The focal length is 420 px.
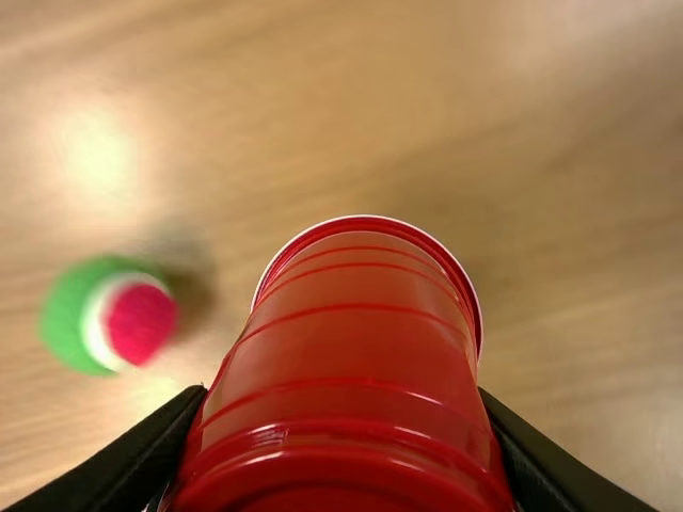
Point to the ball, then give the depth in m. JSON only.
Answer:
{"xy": [108, 314], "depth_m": 0.203}

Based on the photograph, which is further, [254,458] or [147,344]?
[147,344]

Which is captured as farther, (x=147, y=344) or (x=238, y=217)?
(x=238, y=217)

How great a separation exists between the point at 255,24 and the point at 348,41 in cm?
6.1

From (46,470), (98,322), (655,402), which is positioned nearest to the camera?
(98,322)

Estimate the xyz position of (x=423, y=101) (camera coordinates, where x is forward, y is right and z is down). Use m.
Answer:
(0.255, 0.055, -0.096)

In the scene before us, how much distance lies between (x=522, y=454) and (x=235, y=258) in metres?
0.217

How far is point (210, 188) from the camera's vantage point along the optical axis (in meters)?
0.262

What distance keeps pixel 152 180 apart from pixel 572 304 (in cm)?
27.2

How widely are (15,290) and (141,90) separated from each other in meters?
0.155

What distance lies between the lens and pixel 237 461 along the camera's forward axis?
6.2cm

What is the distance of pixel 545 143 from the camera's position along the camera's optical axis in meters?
0.250

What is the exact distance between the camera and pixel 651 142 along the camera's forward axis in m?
0.246

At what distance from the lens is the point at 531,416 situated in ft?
0.808

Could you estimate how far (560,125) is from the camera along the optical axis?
0.818ft

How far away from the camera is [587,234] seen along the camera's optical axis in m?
0.247

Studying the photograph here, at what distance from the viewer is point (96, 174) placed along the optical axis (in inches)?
10.52

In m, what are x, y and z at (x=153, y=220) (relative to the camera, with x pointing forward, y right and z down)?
(0.264, -0.116, -0.024)
